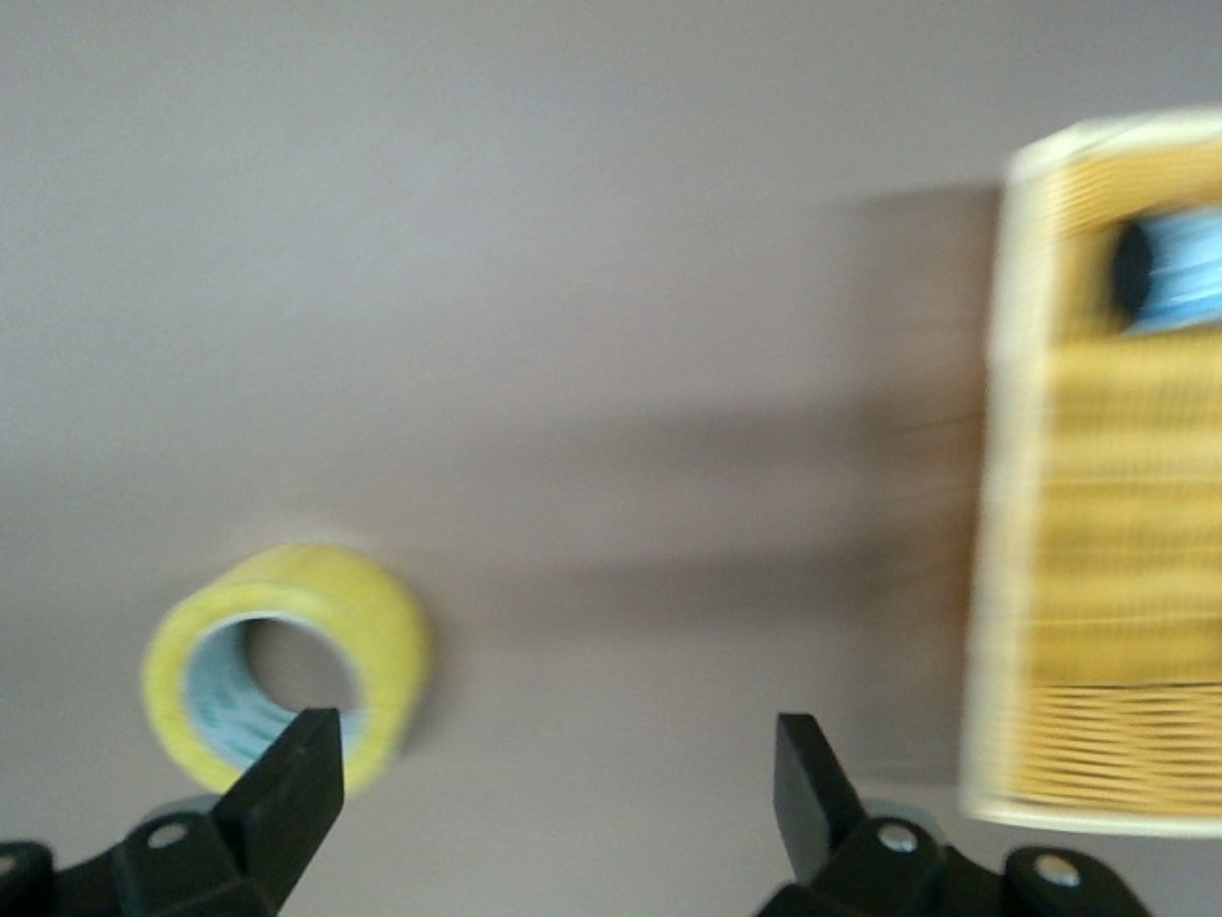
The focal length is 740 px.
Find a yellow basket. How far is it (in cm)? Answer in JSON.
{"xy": [1106, 499], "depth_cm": 33.8}
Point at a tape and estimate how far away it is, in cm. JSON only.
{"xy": [289, 667], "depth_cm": 36.1}
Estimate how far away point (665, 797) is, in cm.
37.6
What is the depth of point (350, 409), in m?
0.34
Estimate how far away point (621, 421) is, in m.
0.34
